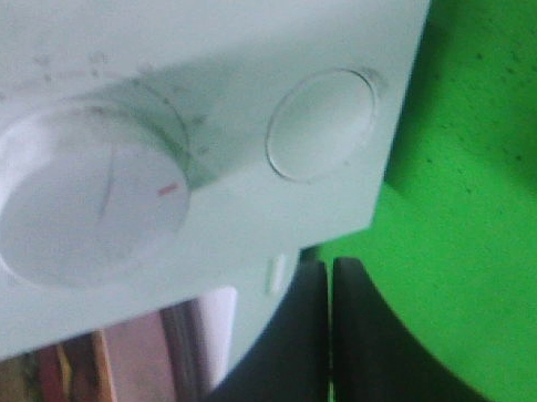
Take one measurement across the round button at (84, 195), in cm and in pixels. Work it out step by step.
True size ≈ 3.8 cm
Edges: (62, 106), (106, 280)
Size in the image = √((106 - 62)² + (280 - 106)²) = 179 px
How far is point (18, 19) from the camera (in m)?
0.094
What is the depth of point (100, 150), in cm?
9.9
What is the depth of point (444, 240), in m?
0.178
